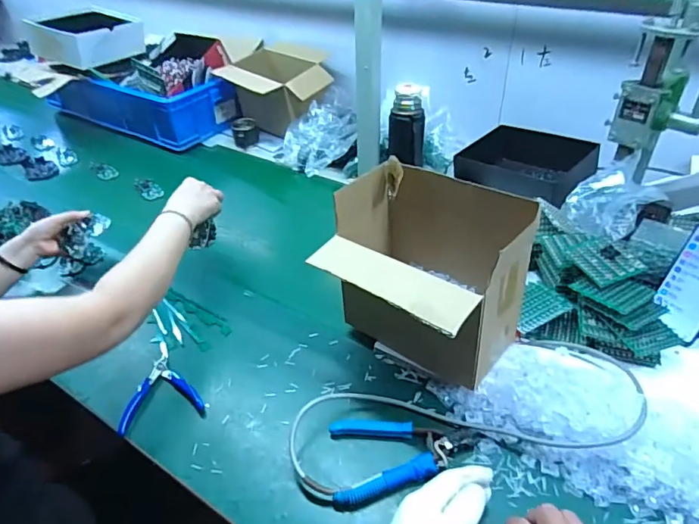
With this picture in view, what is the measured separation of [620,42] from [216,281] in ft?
2.795

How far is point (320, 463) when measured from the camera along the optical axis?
1.994 ft

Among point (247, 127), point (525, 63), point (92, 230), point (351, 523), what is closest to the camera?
point (351, 523)

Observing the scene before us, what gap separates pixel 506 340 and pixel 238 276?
1.597 ft

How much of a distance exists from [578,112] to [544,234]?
351mm

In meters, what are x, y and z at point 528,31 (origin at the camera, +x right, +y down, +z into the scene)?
(0.366, -0.473, 1.017)

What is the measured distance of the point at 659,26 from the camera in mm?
676

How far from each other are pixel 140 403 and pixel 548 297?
23.97 inches

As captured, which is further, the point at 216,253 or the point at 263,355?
the point at 216,253

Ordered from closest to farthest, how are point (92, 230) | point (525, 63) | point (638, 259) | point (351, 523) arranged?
point (351, 523) < point (638, 259) < point (92, 230) < point (525, 63)

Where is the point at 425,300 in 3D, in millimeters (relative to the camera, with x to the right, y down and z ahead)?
(88, 45, 572)

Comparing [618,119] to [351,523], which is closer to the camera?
[351,523]

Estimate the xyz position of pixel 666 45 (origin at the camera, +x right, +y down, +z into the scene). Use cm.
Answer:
(43.2, -29.6, 67.8)

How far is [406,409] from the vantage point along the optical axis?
0.661m

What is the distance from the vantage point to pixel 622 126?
758 millimetres

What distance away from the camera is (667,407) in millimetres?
586

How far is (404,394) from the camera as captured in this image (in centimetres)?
67.9

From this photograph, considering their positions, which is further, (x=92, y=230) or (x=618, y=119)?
(x=92, y=230)

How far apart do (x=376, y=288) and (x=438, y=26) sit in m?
0.782

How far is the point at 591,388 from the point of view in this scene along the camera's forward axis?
2.012 ft

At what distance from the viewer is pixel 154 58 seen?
1.373 m

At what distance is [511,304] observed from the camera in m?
0.654

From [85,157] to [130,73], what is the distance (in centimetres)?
25.7
